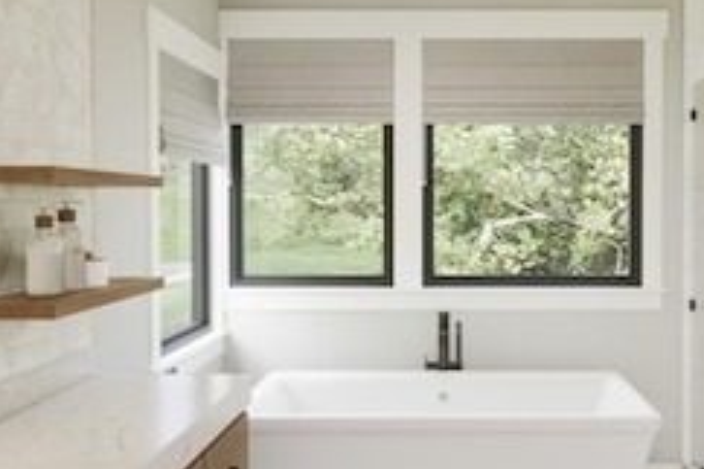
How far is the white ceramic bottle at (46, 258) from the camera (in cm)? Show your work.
Edges: (44, 211), (43, 296)
Actual size ≈ 22.7 cm
Apparent size = √((44 - 43)² + (296 - 211)²) = 85 px
Focal length ≈ 930 px
Distance from the camera = focal length · actual size / apparent size = 930 · 22.7 / 85 = 248.4 cm
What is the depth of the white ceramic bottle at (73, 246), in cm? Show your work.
Edges: (67, 202), (76, 290)
Actual size ≈ 24.9 cm
Apparent size = √((76 - 67)² + (290 - 202)²) = 88 px
Distance from the camera = focal length · actual size / apparent size = 930 · 24.9 / 88 = 263.1 cm
